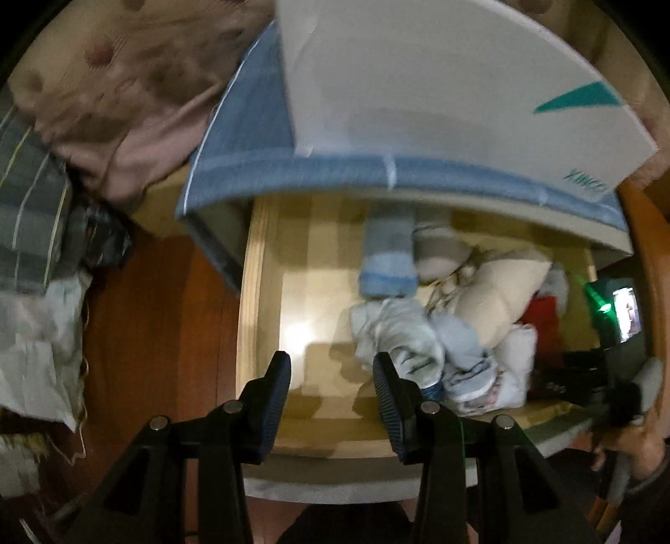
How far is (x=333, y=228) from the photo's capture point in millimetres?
297

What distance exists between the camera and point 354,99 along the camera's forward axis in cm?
11.1

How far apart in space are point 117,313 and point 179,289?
0.26 meters

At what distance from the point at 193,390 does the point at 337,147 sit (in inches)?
25.42

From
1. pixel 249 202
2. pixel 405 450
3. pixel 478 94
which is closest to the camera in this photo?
pixel 405 450

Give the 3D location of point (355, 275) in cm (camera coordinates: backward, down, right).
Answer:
(-28.5, -1.4, 2.6)

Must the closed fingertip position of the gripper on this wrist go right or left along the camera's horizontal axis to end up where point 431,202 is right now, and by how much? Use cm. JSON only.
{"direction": "right", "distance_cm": 6.4}

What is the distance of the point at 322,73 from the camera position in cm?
9.4

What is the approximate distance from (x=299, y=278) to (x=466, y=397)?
0.21 meters

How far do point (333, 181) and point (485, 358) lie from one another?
7.70 inches

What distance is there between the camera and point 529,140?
11.3cm

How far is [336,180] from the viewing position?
0.14m

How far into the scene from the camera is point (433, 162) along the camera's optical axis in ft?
0.48

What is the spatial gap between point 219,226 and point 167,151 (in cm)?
38.4

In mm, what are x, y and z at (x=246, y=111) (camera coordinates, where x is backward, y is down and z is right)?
(-161, -139, -68)

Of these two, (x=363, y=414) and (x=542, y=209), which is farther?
(x=363, y=414)

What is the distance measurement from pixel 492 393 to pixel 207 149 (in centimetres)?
31.9

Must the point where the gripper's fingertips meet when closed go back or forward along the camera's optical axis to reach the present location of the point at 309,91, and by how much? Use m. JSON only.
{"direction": "back", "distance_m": 0.025}

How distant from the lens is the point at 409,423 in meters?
0.07

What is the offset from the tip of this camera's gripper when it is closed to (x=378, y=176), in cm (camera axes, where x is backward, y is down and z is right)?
(-1.0, -10.0, 2.8)

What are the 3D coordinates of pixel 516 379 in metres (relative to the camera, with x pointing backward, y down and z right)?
(-0.197, 0.092, 0.184)

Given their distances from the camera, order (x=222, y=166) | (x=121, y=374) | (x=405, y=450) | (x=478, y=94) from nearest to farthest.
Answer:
(x=405, y=450) < (x=478, y=94) < (x=222, y=166) < (x=121, y=374)

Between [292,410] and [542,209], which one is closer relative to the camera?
[542,209]

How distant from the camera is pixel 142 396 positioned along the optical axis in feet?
1.76

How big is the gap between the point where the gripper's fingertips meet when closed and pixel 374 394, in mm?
155

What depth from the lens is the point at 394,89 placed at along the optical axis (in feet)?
0.33
